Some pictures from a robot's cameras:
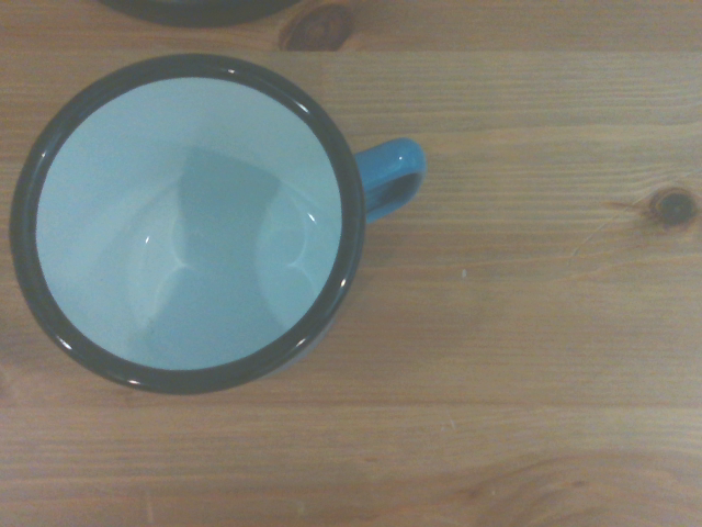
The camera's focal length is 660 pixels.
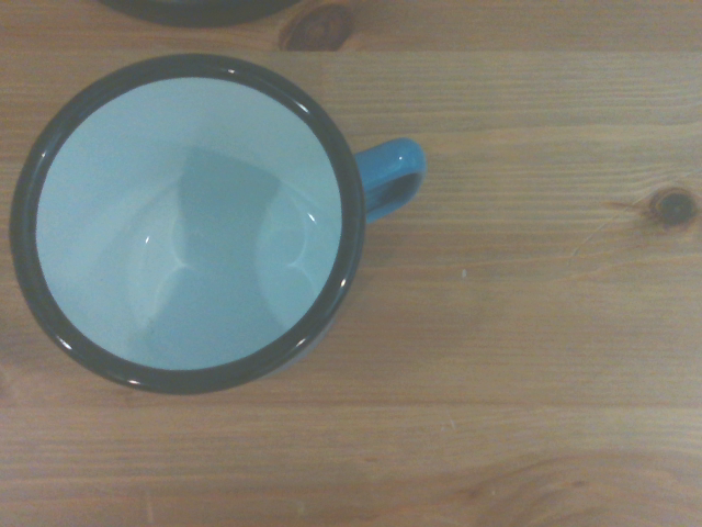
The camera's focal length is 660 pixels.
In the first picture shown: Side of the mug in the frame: left.
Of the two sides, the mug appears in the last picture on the left.
